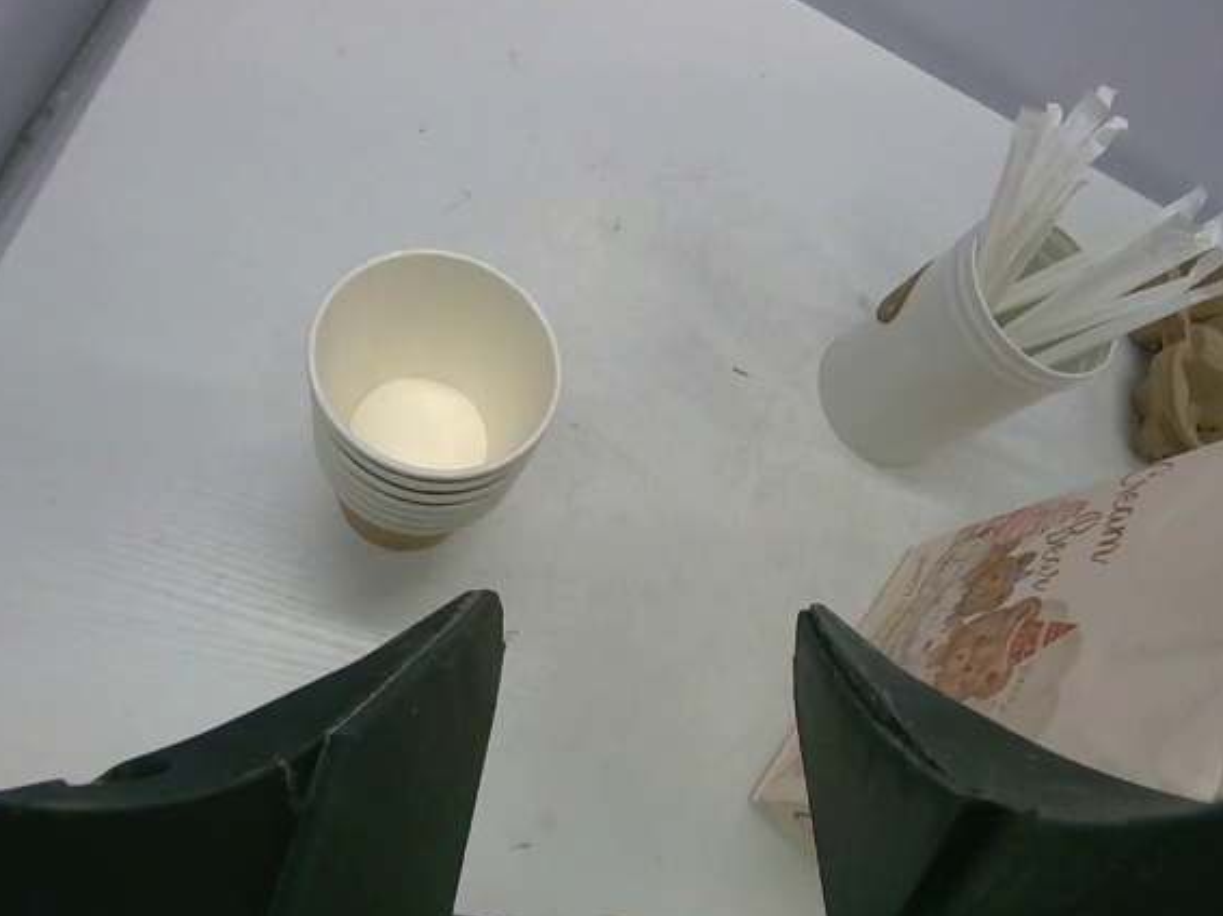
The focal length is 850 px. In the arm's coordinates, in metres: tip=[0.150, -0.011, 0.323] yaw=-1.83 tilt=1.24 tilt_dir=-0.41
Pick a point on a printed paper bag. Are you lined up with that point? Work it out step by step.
Printed paper bag: pixel (1090, 618)
Spot straight below the gripper: (425, 737)
Offset right in the picture ≈ 0.233 m
Offset up in the picture ≈ 0.042 m
Picture right, in the arm's axes = (cos(yaw), sin(yaw)) = (cos(-1.83), sin(-1.83)) = (-0.256, -0.967)
Picture up, in the arm's axes = (-sin(yaw), cos(yaw)) = (0.967, -0.256)
Move = offset right × picture right + offset up × picture up = 0.233 × (-0.256, -0.967) + 0.042 × (0.967, -0.256) = (-0.019, -0.236) m
New position = tip + move = (0.150, -0.011) + (-0.019, -0.236) = (0.131, -0.247) m
Distance to move = √((-0.019)² + (-0.236)²) = 0.237 m
Lined up (within 0.02 m)? 0.237 ≥ 0.02, so no
